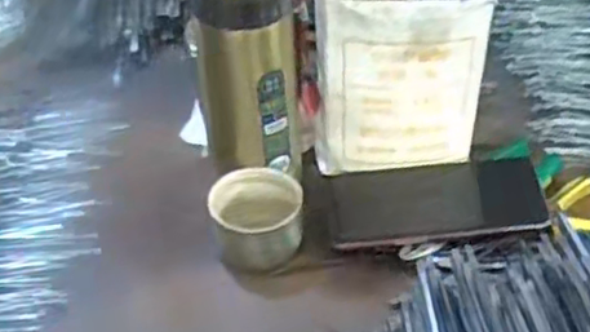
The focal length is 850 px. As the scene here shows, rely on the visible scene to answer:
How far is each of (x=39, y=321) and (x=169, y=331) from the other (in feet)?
0.27

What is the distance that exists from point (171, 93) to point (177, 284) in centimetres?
20.8

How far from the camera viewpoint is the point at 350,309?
0.56m

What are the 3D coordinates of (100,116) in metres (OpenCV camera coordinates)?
(-0.156, -0.040, 0.697)

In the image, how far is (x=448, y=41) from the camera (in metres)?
0.56

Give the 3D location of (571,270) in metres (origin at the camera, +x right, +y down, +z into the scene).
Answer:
(0.175, 0.067, 0.525)

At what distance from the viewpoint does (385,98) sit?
586 millimetres

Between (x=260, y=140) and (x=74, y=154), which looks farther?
(x=74, y=154)

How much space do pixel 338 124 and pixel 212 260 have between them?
0.13 metres

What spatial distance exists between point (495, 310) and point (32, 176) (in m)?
0.35

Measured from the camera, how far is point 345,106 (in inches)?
23.86

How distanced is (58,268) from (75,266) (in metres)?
0.01

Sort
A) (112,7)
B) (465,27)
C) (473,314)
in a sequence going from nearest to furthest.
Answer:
(473,314) < (465,27) < (112,7)

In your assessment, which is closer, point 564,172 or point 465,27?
point 465,27

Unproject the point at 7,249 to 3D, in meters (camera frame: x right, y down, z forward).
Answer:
(-0.188, 0.055, 0.578)

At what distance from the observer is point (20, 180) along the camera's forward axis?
24.89 inches

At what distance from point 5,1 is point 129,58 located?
5.31 inches

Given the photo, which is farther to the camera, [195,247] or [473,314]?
[195,247]

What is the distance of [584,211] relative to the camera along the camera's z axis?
2.047 ft

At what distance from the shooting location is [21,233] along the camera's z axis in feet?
1.95

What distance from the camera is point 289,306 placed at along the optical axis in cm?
56.5

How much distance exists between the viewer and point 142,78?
0.74m

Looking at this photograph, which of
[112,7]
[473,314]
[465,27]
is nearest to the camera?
[473,314]
